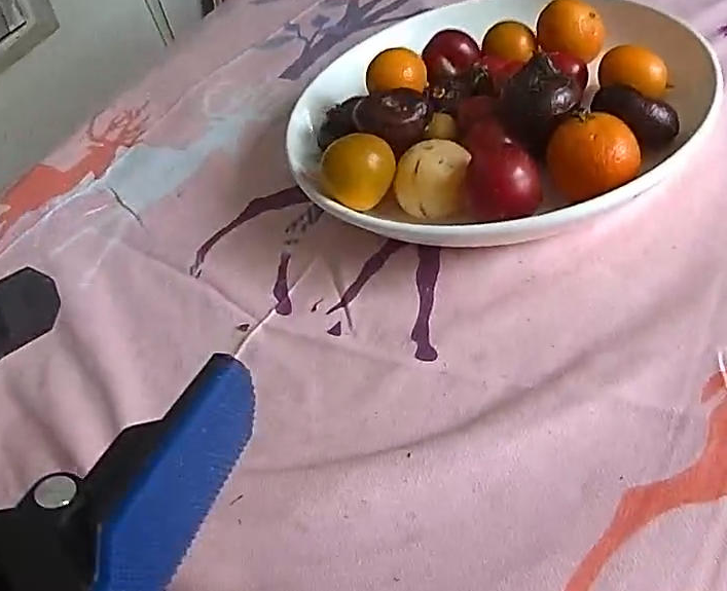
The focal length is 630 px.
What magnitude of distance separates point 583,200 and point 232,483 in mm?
202

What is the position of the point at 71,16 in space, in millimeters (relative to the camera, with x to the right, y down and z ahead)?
(-744, -616, 1316)

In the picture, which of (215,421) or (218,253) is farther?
(218,253)

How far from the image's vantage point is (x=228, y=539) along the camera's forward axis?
0.233 m

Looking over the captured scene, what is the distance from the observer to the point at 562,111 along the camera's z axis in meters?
0.287

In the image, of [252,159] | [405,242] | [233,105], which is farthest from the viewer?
[233,105]

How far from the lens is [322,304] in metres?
0.316

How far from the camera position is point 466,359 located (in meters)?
0.265

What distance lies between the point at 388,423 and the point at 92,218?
0.303m

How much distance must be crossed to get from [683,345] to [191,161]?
0.362 metres

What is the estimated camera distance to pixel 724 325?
22.6cm

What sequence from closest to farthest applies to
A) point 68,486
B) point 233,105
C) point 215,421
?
point 68,486, point 215,421, point 233,105

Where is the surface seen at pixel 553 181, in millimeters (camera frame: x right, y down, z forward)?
(91, -54, 290)

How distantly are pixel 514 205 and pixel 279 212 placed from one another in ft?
0.516

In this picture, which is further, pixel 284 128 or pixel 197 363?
pixel 284 128

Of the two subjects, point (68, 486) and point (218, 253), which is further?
point (218, 253)

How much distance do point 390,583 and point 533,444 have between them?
0.073 m

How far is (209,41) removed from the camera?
0.625 meters

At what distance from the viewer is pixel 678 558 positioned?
17.1cm

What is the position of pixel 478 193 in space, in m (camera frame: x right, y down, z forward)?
(0.052, -0.046, 0.284)

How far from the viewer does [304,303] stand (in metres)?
0.321

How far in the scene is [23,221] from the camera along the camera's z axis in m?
0.461

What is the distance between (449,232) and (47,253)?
12.09 inches
